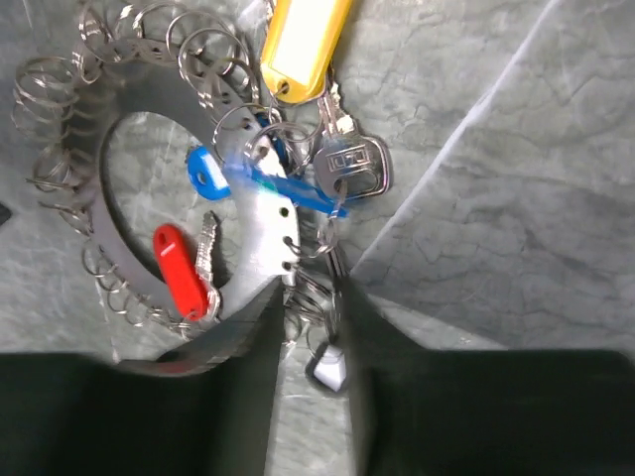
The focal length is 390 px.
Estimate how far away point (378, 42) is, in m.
0.112
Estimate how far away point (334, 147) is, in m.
0.128
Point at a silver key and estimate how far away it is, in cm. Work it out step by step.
Location: (208, 233)
Edges: (204, 214), (210, 318)
Apparent size = sqrt((210 - 204)**2 + (318 - 214)**2) = 104 px
Actual size ~ 5.0 cm
Depth = focal length * actual size / apparent size = 390 * 5.0 / 104 = 18.8 cm
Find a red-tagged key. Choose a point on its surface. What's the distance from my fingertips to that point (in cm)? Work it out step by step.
Where the fingertips would meet: pixel (310, 284), depth ~ 14.9 cm
Red-tagged key: pixel (189, 292), depth ~ 18.4 cm
Forward = object depth - fingertip depth = 18.4 - 14.9 = 3.5 cm
Right of the fingertips ~ -5.9 cm
Down from the fingertips ~ 0.8 cm
Total distance = sqrt(forward**2 + right**2 + down**2) = sqrt(3.5**2 + (-5.9)**2 + 0.8**2) = 6.9 cm
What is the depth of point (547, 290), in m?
0.123
